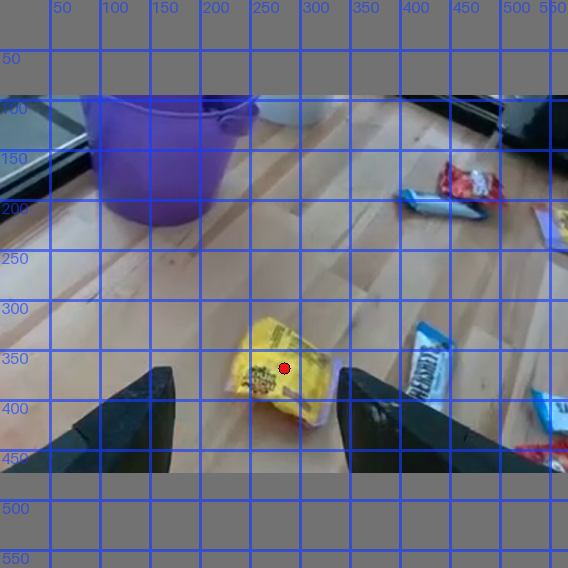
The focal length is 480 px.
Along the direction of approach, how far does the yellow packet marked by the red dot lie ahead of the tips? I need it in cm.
~19.4 cm.
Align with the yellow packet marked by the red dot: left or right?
Right.
